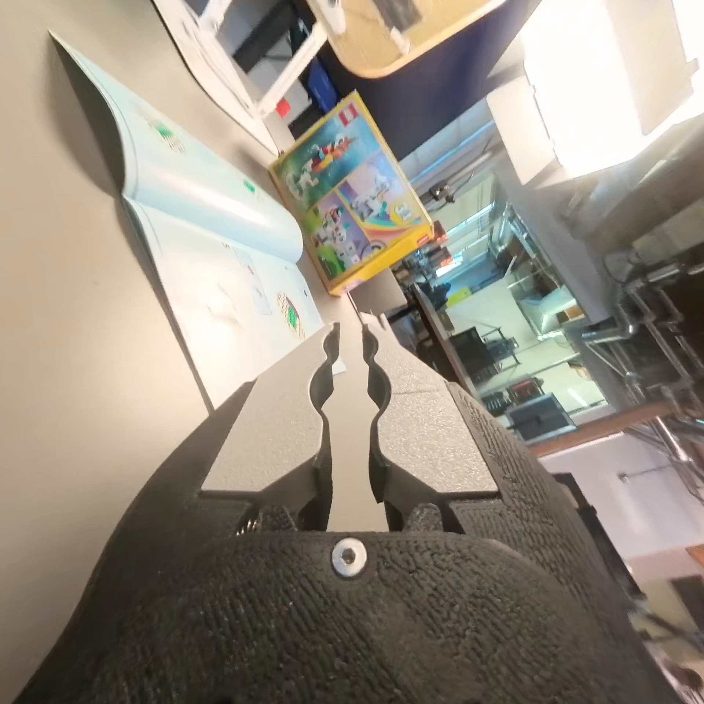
<question>depth from camera for the point at 645,629
Use cm. Roughly is fine.</question>
<answer>Approximately 427 centimeters.</answer>
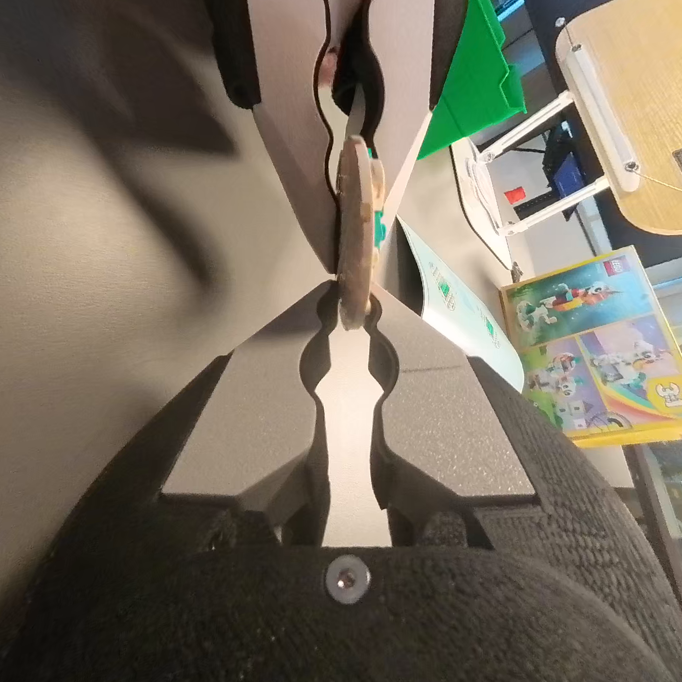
<question>depth from camera for the point at 68,145
Use cm. Roughly is fine.</question>
<answer>Approximately 12 centimeters.</answer>
